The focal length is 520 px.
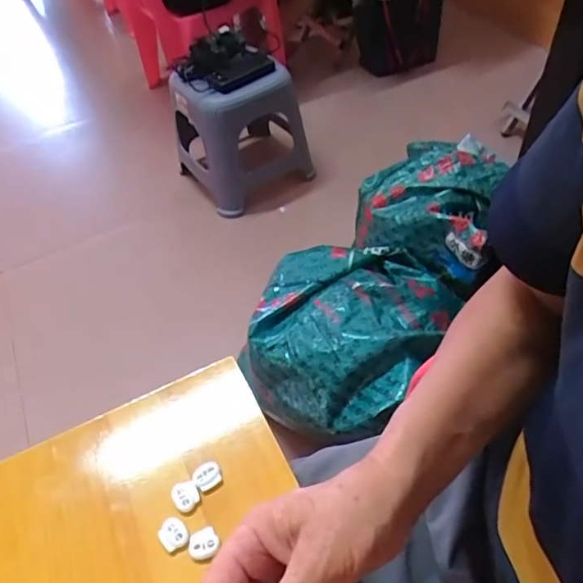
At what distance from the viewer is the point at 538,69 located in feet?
6.012

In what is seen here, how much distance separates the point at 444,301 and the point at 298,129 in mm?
782

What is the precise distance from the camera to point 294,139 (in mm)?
1392

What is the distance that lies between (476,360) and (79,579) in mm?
334

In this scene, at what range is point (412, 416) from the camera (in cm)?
33.9

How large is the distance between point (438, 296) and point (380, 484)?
1.782 ft

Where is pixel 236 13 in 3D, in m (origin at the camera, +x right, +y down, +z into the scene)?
(-0.160, -0.814, 1.502)

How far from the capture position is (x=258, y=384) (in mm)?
834

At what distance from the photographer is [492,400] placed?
36.7cm

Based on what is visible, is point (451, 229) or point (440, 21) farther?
point (440, 21)

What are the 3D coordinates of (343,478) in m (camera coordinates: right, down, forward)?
(0.031, 0.111, 0.308)

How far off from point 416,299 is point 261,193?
25.05 inches

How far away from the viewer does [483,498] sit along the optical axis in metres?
0.430

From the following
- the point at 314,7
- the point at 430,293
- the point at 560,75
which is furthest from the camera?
the point at 314,7

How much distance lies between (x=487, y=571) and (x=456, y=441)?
14.6cm

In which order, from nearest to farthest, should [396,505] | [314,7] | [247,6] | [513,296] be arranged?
[396,505]
[513,296]
[247,6]
[314,7]

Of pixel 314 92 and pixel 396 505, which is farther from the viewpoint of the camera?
pixel 314 92

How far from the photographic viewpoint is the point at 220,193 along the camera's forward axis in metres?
1.271

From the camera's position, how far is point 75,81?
6.627ft

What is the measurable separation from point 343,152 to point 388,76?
39.8cm

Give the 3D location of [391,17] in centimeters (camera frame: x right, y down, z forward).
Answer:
(33.0, -90.3, 168.3)

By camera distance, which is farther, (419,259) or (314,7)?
(314,7)

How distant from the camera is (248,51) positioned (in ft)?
4.197
